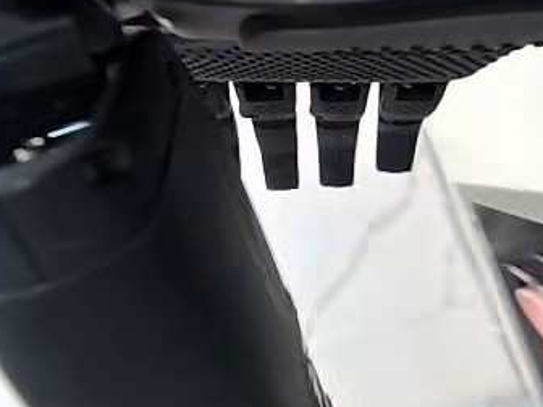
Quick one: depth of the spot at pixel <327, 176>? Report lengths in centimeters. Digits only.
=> 17.2
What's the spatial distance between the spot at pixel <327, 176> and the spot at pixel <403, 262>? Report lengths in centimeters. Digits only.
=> 45.2
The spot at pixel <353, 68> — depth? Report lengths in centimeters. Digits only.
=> 8.7
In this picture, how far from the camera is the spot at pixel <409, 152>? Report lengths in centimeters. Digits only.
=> 15.6
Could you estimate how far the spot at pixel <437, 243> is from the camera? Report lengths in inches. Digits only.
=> 23.0
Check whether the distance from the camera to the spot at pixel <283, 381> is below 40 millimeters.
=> no
